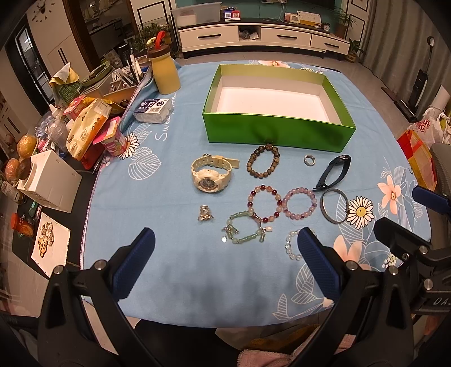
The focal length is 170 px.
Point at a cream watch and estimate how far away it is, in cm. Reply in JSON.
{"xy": [207, 180], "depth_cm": 25.8}
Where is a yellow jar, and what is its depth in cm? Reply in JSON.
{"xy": [165, 73], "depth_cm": 38.6}
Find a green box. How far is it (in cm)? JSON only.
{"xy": [248, 98], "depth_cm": 39.2}
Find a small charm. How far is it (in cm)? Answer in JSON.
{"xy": [205, 214], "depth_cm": 25.6}
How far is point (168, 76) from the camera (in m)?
0.397
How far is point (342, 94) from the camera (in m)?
0.410
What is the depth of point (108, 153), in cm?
34.2
